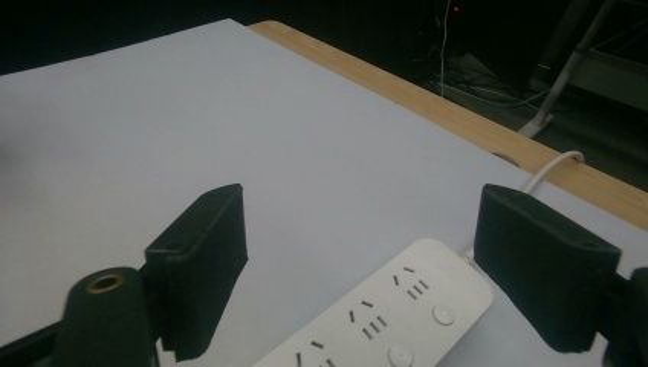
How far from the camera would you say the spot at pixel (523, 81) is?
approx. 1.84 m
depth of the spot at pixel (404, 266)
approx. 0.24 m
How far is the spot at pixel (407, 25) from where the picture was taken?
approx. 1.71 m
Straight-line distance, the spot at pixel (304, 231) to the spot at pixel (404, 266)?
approx. 0.10 m
